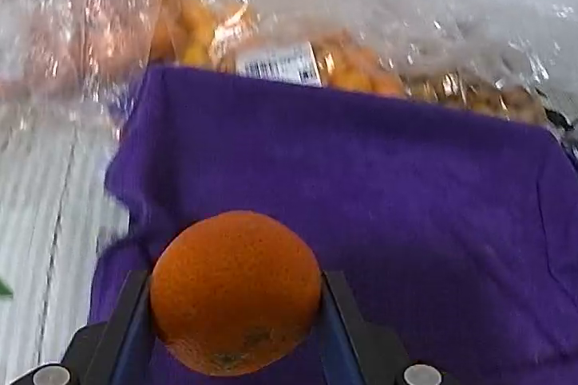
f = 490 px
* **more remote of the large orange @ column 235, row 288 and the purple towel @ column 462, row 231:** the purple towel
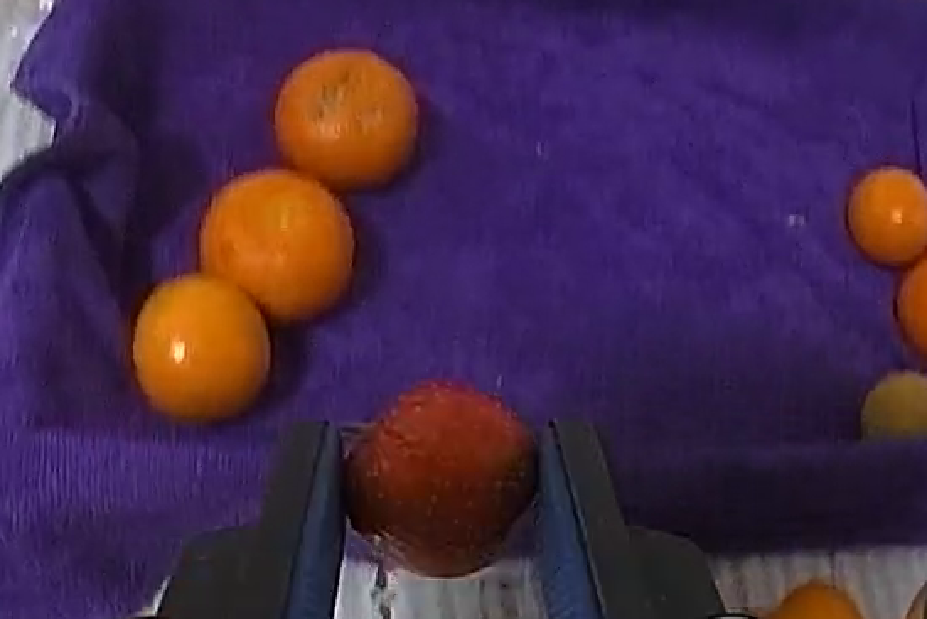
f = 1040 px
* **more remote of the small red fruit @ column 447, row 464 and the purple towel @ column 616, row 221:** the purple towel
